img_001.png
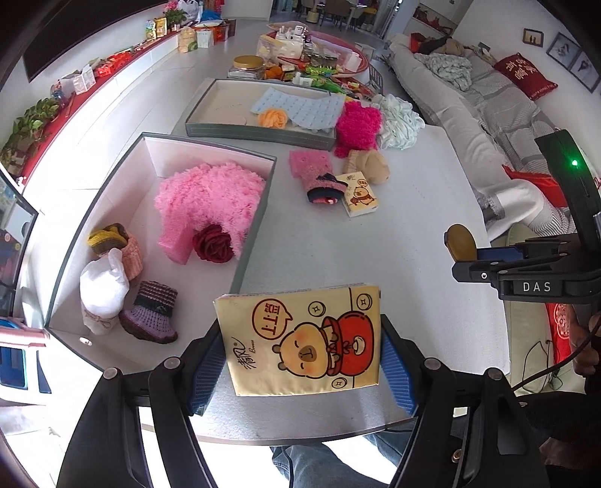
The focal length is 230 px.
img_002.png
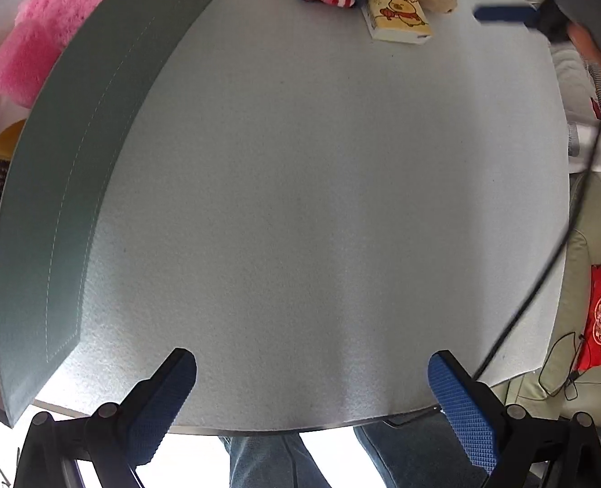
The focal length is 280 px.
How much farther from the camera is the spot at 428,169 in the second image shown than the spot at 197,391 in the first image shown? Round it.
15 cm
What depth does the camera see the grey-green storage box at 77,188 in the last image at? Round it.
11 cm
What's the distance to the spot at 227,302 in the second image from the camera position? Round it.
18 cm
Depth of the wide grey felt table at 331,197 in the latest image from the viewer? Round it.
19 cm
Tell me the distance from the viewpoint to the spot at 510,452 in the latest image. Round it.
4 cm
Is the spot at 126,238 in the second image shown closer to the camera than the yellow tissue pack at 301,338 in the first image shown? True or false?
false
